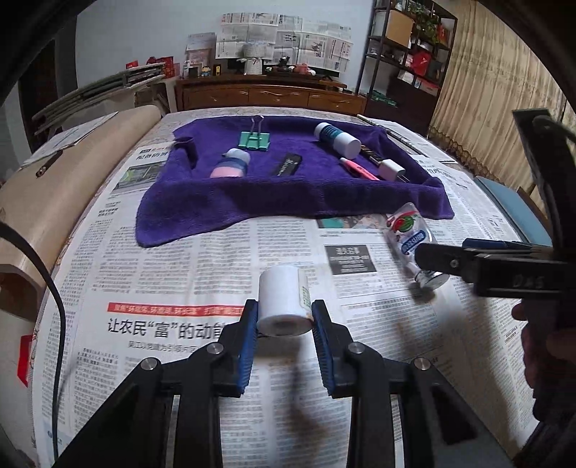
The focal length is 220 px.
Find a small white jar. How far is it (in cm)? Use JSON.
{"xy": [284, 301], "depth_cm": 10.3}
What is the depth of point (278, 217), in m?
0.206
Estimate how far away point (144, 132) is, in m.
0.349
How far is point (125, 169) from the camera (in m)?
0.254
